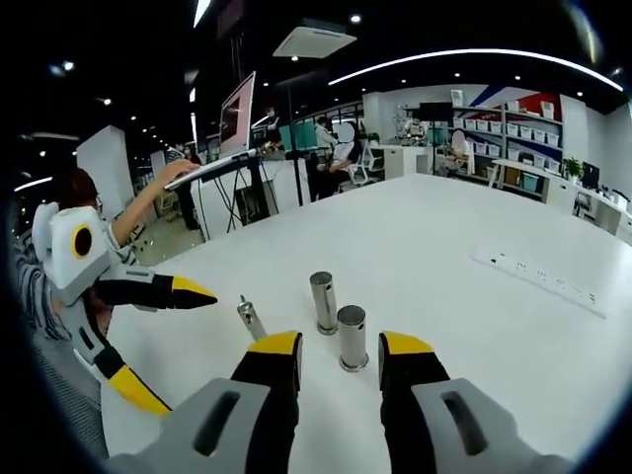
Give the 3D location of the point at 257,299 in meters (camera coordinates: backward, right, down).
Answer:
(-0.249, -0.091, 0.075)

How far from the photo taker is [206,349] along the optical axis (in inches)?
6.91

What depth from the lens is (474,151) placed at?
3.658 m

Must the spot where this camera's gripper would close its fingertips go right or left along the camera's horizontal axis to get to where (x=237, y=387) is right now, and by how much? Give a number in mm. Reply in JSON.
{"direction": "left", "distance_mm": 37}

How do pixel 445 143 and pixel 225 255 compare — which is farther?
pixel 445 143

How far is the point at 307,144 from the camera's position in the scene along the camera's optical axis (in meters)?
1.577

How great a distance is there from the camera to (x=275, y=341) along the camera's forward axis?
0.093m

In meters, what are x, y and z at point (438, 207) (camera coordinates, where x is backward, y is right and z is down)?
(-0.473, 0.279, -0.084)

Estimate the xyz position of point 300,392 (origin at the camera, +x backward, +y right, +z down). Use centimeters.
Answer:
(-13.8, -2.3, 12.5)

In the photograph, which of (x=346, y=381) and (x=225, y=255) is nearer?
(x=346, y=381)

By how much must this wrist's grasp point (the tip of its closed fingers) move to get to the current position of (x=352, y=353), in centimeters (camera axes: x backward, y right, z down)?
(-1.8, 1.4, 2.4)

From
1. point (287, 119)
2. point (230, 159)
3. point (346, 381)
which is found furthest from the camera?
point (287, 119)

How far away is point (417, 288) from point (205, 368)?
25.6cm

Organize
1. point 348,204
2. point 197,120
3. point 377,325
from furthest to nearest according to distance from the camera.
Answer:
point 197,120, point 348,204, point 377,325

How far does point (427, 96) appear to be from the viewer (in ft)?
13.187

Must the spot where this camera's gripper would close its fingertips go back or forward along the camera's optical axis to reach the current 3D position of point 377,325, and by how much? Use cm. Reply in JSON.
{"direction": "forward", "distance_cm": 7.1}

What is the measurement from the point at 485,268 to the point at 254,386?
320 mm

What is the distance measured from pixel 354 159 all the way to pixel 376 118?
143.60 inches

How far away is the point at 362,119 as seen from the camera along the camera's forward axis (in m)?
5.103

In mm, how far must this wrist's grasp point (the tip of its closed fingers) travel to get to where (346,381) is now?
59

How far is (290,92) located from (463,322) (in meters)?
1.848

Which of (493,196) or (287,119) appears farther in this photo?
(287,119)

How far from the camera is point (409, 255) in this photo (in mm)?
305

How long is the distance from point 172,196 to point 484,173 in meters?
6.862

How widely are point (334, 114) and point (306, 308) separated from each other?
19.387 ft

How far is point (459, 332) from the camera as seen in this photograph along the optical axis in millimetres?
166

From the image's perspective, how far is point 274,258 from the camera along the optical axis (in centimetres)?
33.7
